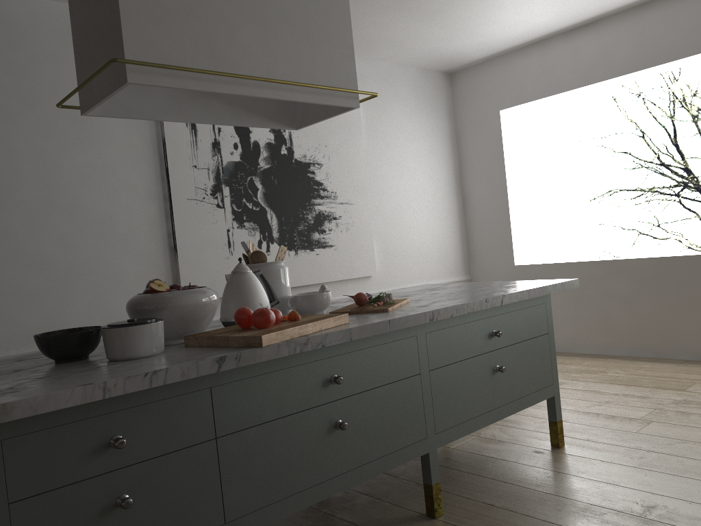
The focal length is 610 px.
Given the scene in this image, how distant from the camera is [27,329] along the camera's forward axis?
2956 millimetres

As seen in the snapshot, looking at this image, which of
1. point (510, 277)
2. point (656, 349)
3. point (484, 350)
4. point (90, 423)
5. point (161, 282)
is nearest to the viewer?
point (90, 423)

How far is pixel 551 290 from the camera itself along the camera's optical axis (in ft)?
8.11

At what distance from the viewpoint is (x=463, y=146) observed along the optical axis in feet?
17.1

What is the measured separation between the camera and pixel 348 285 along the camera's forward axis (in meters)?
4.34

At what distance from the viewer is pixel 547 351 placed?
2.60 m

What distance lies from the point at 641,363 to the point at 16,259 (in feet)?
12.4

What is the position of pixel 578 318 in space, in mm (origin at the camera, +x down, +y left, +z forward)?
(420, -1718, 4568)

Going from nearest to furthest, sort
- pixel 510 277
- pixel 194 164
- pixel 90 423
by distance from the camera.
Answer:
1. pixel 90 423
2. pixel 194 164
3. pixel 510 277

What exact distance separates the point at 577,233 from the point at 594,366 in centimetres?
129

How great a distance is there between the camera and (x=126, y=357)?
1.54 metres

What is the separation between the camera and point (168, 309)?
171 centimetres

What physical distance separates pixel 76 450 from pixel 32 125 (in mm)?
2243

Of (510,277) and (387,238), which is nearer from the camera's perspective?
(387,238)

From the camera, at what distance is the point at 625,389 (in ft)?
11.3

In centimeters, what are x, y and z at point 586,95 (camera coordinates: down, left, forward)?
(-132, -186, 479)

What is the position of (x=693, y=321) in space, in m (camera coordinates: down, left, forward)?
(0.38, -2.24, 3.97)

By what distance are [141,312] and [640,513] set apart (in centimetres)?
169

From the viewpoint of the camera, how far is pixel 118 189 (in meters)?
3.28

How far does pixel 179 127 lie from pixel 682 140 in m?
3.43

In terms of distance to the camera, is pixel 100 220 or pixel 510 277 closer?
pixel 100 220

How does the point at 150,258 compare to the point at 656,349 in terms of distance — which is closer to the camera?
the point at 150,258

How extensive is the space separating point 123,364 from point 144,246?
1988 millimetres
